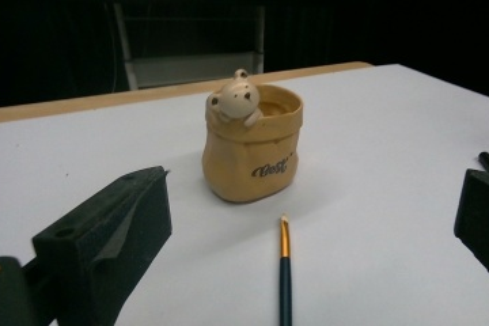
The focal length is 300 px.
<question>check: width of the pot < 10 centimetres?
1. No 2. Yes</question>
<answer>2</answer>
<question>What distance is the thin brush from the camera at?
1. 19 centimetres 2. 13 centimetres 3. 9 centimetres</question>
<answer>1</answer>
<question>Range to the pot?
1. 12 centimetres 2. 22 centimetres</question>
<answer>2</answer>
